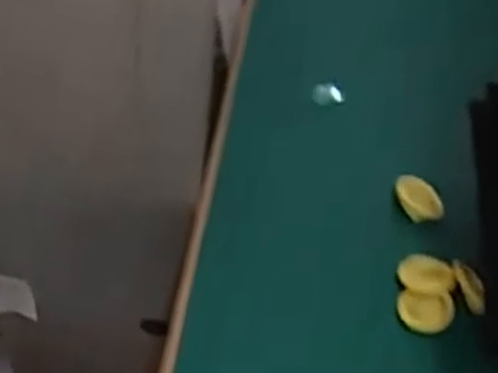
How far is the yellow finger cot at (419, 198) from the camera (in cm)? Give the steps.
Edge pixels: (395, 198), (441, 198)
Actual span: about 1.8 cm
Apparent span = 441 - 395 = 46 px
Focal length: about 860 px
Depth = focal length * actual span / apparent span = 860 * 1.8 / 46 = 33.7 cm
